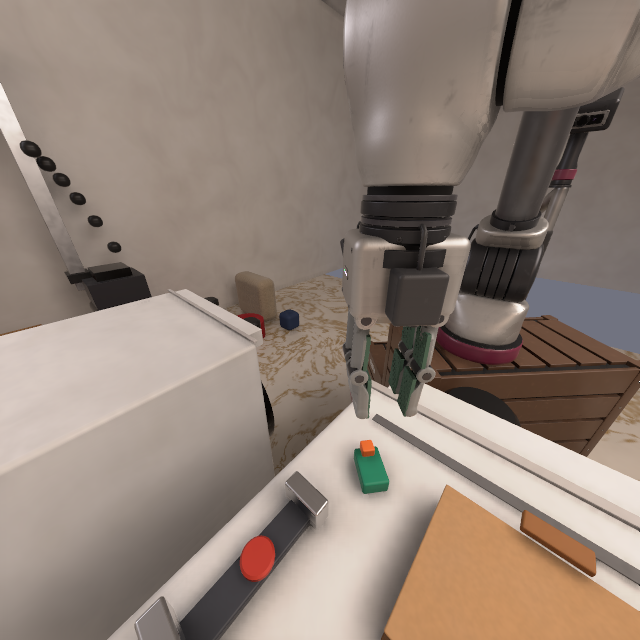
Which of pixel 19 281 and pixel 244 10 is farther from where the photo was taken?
pixel 244 10

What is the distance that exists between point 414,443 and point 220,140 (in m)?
2.91

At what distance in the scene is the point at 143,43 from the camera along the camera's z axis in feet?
5.83

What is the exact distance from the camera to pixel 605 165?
303.9 cm

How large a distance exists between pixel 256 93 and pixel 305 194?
1096 millimetres

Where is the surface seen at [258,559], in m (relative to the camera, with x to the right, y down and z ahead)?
(-0.057, 0.220, 0.230)

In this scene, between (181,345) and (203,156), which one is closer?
(181,345)

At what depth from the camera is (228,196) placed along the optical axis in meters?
2.54

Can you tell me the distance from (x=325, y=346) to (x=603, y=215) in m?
4.02

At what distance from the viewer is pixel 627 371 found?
53.9 centimetres

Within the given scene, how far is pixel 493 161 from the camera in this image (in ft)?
12.15

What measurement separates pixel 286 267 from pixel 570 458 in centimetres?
329.9

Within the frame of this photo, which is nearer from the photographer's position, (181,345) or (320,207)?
(181,345)

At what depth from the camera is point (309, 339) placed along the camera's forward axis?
2.28m

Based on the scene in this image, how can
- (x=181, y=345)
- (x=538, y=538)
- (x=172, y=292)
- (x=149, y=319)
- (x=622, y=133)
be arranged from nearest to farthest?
(x=538, y=538) < (x=181, y=345) < (x=149, y=319) < (x=172, y=292) < (x=622, y=133)

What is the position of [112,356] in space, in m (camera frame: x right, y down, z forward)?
(-0.544, 0.096, 0.655)

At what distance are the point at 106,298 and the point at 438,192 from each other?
213.0 centimetres

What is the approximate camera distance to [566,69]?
0.10m

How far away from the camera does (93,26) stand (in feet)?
5.22

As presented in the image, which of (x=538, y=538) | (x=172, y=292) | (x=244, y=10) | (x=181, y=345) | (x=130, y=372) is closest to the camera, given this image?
(x=538, y=538)

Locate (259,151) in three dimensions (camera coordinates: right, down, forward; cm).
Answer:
(-64.0, -178.3, 264.2)

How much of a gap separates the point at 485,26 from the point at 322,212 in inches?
149.09

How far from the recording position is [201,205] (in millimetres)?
2379
